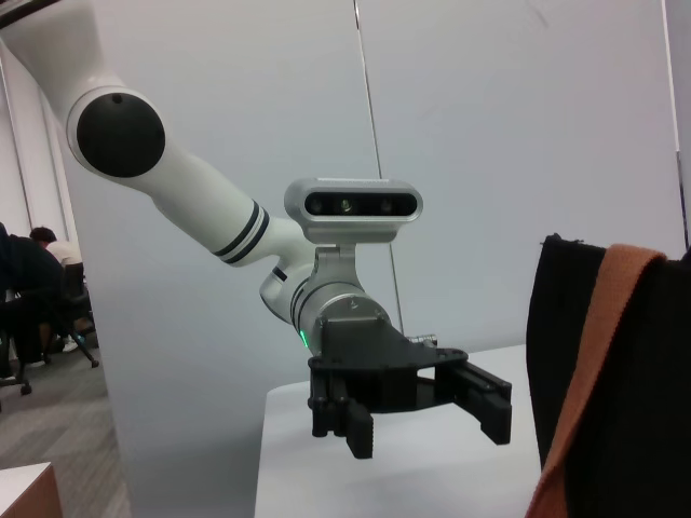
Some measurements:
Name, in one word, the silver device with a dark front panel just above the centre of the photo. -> Camera
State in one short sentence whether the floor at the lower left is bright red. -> No, the floor is grey.
Tell me the distance from the viewpoint to point x=12, y=452. Reply in plain English. -> Judging by eye, point x=12, y=452 is 279.4 centimetres from the camera.
Where along the depth axis is point x=358, y=271, counting from the camera? Reply in plain English. -> Along the camera's viewing axis, point x=358, y=271 is 89.7 centimetres out.
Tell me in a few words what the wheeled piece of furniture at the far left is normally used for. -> Sitting on
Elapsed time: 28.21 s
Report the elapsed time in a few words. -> 28.21 s
